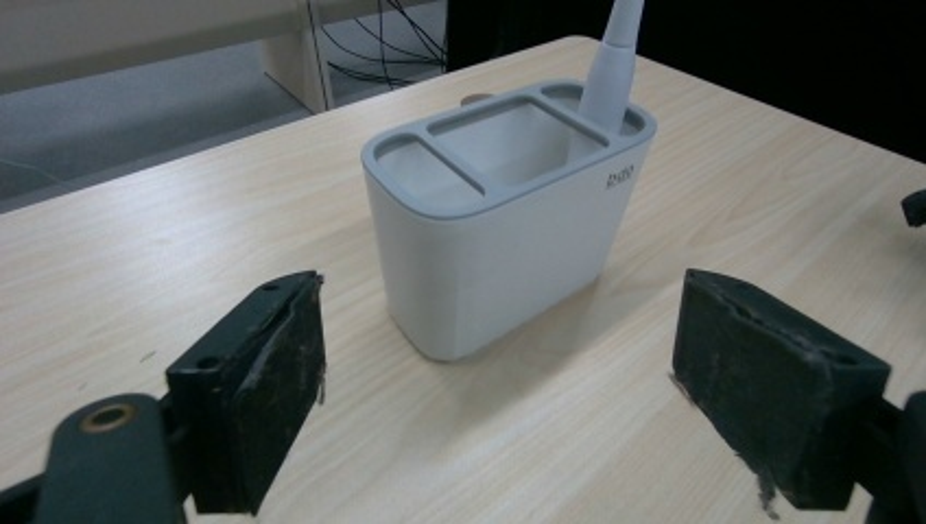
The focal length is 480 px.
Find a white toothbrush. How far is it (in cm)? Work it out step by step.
Location: (614, 68)
Opposite edges: (595, 57), (632, 68)
Apparent span = √((632 − 595)² + (68 − 57)²) = 39 px
Physical span ≈ 1.9 cm
Depth = focal length × physical span ÷ apparent span = 480 × 1.9 ÷ 39 = 23.4 cm
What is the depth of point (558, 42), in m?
0.631
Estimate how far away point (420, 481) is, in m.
0.226
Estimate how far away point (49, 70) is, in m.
1.173
